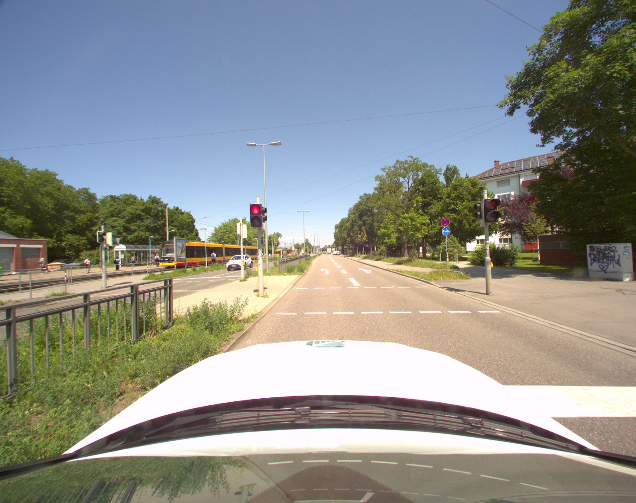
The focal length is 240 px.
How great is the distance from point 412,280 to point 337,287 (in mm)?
4319

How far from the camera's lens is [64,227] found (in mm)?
59378

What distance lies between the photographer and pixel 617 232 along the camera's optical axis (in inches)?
402

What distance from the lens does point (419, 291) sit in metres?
8.63

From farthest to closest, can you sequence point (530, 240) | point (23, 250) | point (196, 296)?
point (530, 240)
point (23, 250)
point (196, 296)

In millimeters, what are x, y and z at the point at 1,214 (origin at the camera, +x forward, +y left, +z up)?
(40314, 54433, 6036)

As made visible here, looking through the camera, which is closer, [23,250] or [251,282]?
[251,282]

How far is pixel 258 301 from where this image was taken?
279 inches

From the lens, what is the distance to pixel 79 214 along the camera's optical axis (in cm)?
6136

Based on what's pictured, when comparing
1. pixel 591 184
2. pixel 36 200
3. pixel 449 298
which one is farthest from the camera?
pixel 36 200

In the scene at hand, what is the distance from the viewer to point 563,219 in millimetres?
11188

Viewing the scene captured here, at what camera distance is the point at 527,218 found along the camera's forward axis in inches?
1014

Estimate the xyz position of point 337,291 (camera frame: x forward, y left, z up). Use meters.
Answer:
(9.01, -0.59, -1.54)

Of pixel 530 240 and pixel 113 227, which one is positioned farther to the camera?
pixel 113 227

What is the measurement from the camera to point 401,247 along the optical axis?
42943mm

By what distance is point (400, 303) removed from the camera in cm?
675

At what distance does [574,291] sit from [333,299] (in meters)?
7.24

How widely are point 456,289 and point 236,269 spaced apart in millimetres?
21735

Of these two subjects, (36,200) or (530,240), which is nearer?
(530,240)

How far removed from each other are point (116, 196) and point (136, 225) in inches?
403

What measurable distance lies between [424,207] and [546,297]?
1394 inches

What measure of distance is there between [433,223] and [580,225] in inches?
825

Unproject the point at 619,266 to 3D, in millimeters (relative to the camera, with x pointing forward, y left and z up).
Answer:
(8846, -11055, -603)
